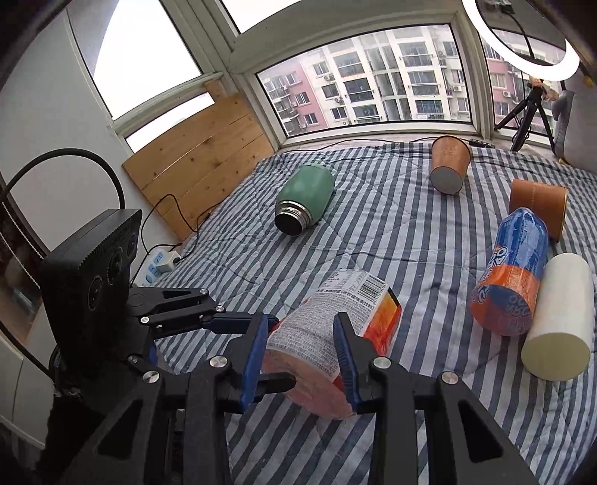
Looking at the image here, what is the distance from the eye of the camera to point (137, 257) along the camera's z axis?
473 mm

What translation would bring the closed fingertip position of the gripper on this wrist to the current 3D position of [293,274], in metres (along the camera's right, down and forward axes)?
(-0.009, -0.016, 0.181)

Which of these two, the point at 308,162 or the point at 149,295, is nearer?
the point at 149,295

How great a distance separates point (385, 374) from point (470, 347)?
15.4 centimetres

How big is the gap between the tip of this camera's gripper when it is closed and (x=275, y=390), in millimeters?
53

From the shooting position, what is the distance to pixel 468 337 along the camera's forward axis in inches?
6.36

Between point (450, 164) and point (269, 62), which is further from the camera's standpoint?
point (269, 62)

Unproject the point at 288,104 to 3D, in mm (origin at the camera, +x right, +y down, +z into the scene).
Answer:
(-38, -540, 672)

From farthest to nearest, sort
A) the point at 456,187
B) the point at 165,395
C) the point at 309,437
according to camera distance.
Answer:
the point at 456,187 → the point at 309,437 → the point at 165,395

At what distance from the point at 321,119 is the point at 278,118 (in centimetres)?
17.3

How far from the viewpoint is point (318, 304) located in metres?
0.15

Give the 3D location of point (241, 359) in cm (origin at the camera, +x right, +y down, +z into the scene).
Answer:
(-2.3, 4.0, 8.4)

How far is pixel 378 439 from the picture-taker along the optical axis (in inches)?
1.90

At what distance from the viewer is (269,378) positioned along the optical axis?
0.429 ft

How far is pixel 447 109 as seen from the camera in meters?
0.42

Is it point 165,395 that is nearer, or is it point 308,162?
point 165,395

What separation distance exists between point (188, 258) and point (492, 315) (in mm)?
525

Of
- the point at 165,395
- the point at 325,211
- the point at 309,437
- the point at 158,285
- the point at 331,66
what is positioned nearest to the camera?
the point at 165,395

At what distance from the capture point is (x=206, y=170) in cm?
59.3

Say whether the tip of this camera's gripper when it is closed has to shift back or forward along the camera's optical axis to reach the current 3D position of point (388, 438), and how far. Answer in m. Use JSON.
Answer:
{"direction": "back", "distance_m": 0.085}

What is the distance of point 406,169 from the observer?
1.234 ft

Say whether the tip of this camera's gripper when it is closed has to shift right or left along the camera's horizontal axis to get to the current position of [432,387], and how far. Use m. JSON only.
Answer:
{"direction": "right", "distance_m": 0.048}

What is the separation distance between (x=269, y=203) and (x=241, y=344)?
0.42 meters

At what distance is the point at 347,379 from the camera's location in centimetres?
8.0

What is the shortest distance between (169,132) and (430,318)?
2.273ft

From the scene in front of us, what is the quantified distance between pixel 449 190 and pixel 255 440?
0.41 metres

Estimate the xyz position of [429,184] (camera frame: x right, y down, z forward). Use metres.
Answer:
(0.217, -0.125, 0.327)
